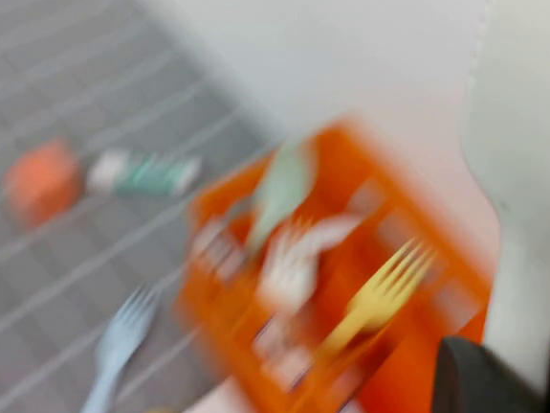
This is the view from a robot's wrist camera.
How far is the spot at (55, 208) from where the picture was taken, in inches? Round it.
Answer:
19
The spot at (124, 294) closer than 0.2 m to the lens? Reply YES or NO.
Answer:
NO
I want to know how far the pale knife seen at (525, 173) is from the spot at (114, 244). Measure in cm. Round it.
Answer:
40
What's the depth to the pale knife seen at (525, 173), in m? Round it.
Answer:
0.11
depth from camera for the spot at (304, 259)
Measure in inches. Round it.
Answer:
15
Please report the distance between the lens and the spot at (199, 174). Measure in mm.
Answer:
520
